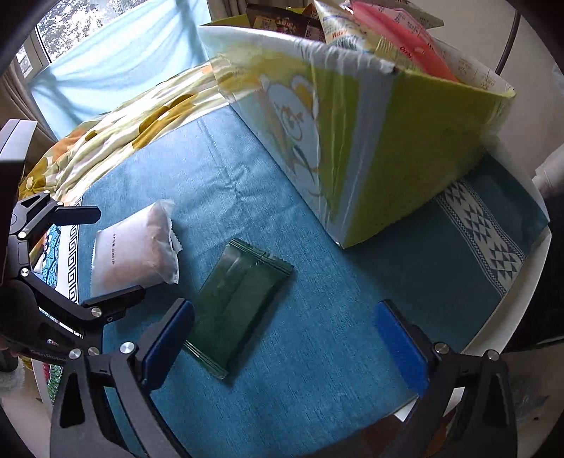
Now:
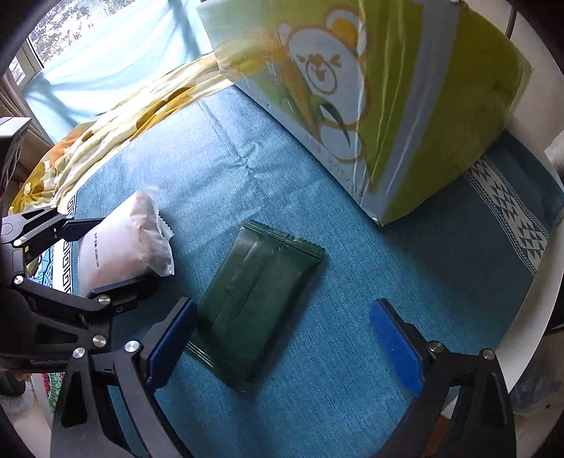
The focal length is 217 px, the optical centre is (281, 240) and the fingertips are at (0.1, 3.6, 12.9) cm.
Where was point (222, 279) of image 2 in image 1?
[209, 286]
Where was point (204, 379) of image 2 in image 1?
[191, 368]
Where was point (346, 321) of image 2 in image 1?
[308, 326]
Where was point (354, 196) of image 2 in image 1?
[321, 222]
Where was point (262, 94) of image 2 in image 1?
[252, 122]
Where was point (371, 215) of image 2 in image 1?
[334, 239]
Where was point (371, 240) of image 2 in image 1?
[335, 260]
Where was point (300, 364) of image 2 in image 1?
[269, 359]
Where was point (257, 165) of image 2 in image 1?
[244, 189]
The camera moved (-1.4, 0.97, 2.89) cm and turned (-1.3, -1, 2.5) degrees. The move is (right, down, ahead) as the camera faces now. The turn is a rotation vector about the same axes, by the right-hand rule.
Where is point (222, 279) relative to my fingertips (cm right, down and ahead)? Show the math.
Same point in image 1: (209, 286)
Lens distortion: small
Without the rotation = (209, 286) rotated by (1.3, 1, -2.5) degrees = (215, 284)
Shift in x = 215 - 222 = -7 px, too small to triangulate
Depth ≈ 13.2 cm
Right of the camera ≈ -3.8 cm
Down from the camera ≈ 2.5 cm
Offset = (right, down, depth) - fingertips = (-3.8, 2.5, 13.2) - (0.1, 3.6, 12.9) = (-3.9, -1.1, 0.3) cm
Would the fingertips close on that exact spot? maybe
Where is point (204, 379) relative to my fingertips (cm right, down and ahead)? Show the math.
Same point in image 1: (191, 368)
Lens distortion: too large to triangulate
Depth ≈ 11.2 cm
Right of the camera ≈ -5.0 cm
Down from the camera ≈ 8.9 cm
Offset = (right, down, depth) - fingertips = (-5.0, 8.9, 11.2) - (0.1, 3.6, 12.9) = (-5.1, 5.3, -1.7) cm
Would the fingertips close on that exact spot? no
